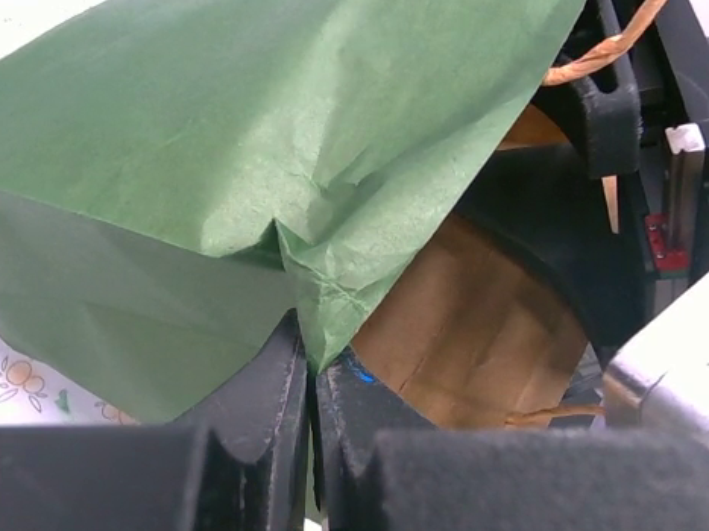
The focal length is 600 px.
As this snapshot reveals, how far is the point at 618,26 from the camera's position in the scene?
7.07 inches

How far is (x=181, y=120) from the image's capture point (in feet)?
0.52

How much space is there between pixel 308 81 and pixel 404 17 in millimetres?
31

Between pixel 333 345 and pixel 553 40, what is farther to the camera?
pixel 553 40

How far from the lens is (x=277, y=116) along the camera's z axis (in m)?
0.14

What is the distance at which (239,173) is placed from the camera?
138mm

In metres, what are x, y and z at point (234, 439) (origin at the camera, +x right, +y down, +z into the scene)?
(-0.015, 0.021, 0.073)

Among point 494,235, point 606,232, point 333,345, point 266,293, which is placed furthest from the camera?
point 494,235

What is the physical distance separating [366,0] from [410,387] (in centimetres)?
15.2

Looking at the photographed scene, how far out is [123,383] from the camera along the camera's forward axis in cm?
21.6

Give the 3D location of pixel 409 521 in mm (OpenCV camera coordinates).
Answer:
(3, 13, 30)

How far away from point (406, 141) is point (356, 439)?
8.5 centimetres

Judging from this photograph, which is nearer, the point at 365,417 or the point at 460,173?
the point at 365,417

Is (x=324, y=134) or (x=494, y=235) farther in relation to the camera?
(x=494, y=235)

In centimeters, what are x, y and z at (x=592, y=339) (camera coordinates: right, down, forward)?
(7.7, 2.4, 19.8)

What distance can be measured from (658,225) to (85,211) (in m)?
0.15

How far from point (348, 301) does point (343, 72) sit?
67 millimetres

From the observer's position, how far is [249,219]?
0.435 feet

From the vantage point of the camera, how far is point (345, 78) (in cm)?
14.9

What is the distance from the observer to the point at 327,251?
0.379 feet

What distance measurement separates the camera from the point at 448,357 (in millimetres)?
256

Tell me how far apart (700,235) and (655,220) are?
0.041ft

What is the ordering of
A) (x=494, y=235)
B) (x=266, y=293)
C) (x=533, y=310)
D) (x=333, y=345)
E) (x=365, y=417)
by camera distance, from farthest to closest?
(x=533, y=310) → (x=494, y=235) → (x=266, y=293) → (x=333, y=345) → (x=365, y=417)
